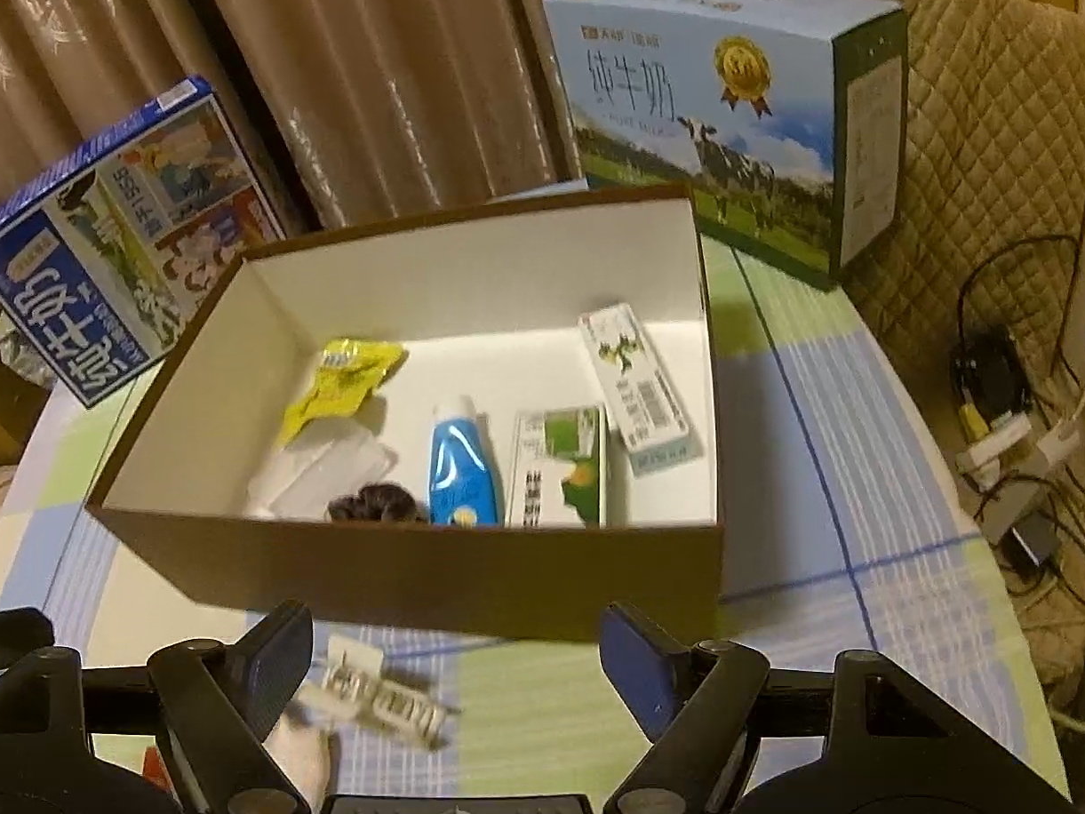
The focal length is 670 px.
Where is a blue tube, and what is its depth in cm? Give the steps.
Pixel: (460, 467)
Opposite edges: (430, 465), (485, 459)
Size in pixels = sqrt((485 - 430)^2 + (465 - 459)^2) = 55 px
Physical size ≈ 3.5 cm
Depth = focal length * physical size / size in pixels = 670 * 3.5 / 55 = 42.6 cm
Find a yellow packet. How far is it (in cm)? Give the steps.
Pixel: (343, 379)
Opposite edges: (280, 442), (377, 341)
Size in pixels = sqrt((377 - 280)^2 + (442 - 341)^2) = 140 px
Physical size ≈ 11.3 cm
Depth = focal length * physical size / size in pixels = 670 * 11.3 / 140 = 54.1 cm
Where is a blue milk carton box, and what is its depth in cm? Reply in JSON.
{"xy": [121, 241], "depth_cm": 54.2}
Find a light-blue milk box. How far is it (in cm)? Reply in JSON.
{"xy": [716, 107], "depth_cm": 40.5}
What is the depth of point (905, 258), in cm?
57.4
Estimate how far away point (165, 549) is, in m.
0.360
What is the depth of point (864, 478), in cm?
34.3
